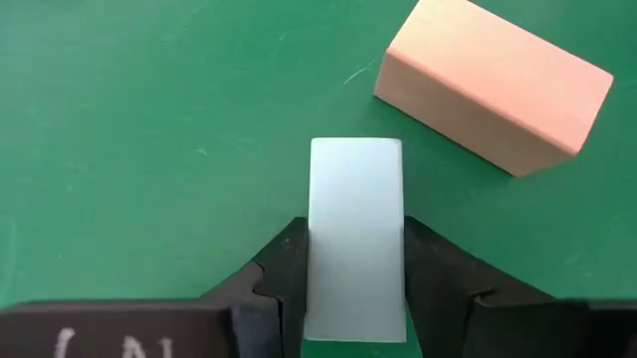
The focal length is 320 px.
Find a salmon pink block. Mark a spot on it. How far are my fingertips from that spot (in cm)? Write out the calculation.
Where the fingertips would meet: at (351, 238), depth: about 11.0 cm
Salmon pink block: at (493, 85), depth: about 9.2 cm
Ahead = object depth - fingertip depth = 9.2 - 11.0 = -1.8 cm
Right of the fingertips: about 3.9 cm
Down from the fingertips: about -4.7 cm
Distance = sqrt(ahead^2 + right^2 + down^2) = sqrt((-1.8)^2 + 3.9^2 + (-4.7)^2) = 6.4 cm
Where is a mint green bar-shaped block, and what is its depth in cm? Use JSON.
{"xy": [355, 219], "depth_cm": 9.7}
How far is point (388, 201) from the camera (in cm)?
9.8
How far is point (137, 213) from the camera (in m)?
0.108
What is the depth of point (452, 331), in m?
0.067
